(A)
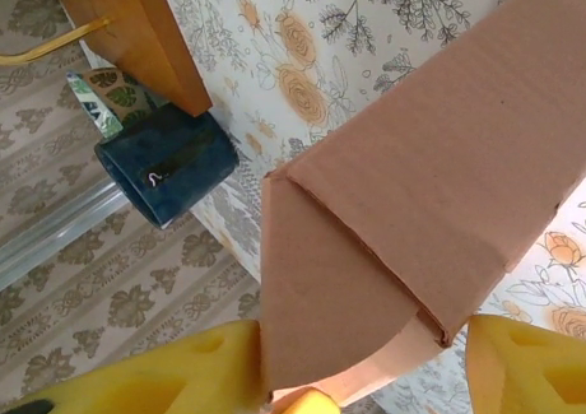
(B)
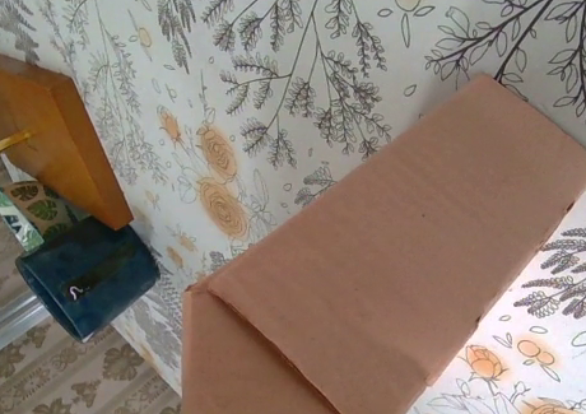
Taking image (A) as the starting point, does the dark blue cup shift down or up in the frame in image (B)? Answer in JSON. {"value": "down"}
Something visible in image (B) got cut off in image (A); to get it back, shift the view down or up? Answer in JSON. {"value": "up"}
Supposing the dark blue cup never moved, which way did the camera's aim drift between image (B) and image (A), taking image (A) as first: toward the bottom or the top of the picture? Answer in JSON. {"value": "the top"}
